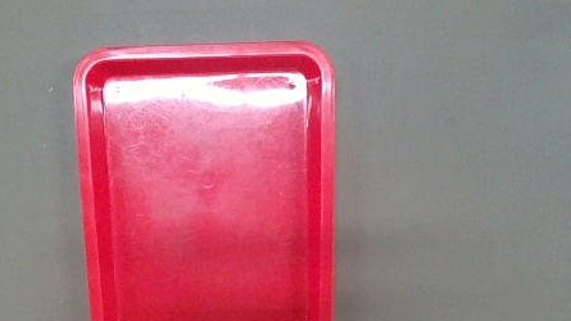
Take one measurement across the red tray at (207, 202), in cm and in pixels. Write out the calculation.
Actual size ~ 26.3 cm
Opposite edges: (82, 204), (332, 198)
Size in pixels = sqrt((332 - 82)**2 + (204 - 198)**2) = 250 px
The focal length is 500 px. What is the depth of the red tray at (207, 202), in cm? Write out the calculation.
Distance = focal length * actual size / size in pixels = 500 * 26.3 / 250 = 52.6 cm
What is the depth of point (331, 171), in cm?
51.8
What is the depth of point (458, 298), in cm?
56.6
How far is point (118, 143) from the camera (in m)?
0.539
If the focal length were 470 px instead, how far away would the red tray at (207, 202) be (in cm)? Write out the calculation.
Distance = focal length * actual size / size in pixels = 470 * 26.3 / 250 = 49.4 cm
